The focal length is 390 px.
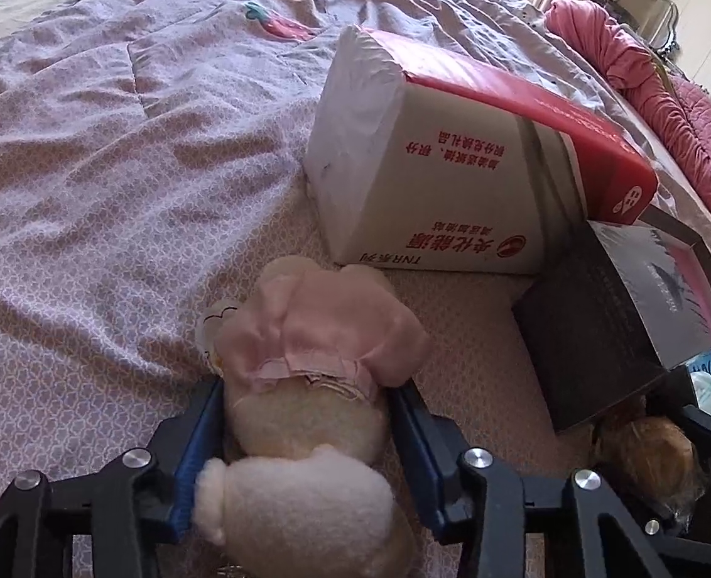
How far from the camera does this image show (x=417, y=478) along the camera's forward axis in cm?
8.4

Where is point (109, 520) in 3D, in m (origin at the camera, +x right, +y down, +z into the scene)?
(-0.043, 0.043, 0.050)

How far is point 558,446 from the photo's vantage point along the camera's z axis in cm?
15.2

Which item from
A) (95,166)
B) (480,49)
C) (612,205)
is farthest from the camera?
(480,49)

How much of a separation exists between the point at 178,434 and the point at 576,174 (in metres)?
0.171

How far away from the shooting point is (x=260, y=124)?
0.600 feet

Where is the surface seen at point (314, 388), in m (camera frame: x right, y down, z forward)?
(-0.010, 0.025, 0.094)

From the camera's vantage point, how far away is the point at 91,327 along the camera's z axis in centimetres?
9.9

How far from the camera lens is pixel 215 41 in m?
0.228

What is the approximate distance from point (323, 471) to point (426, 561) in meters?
0.061

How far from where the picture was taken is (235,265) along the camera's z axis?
5.35 inches

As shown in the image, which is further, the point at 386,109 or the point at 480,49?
the point at 480,49

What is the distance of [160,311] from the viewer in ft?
0.373

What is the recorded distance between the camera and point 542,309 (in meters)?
0.172

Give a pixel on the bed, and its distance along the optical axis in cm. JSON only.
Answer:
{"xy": [61, 158], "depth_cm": 12.8}

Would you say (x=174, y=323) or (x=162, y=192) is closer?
(x=174, y=323)

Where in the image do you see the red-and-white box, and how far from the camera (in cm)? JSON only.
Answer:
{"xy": [439, 172], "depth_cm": 12.5}

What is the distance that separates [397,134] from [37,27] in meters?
0.303

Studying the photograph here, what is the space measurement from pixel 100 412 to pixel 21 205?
9.8 cm
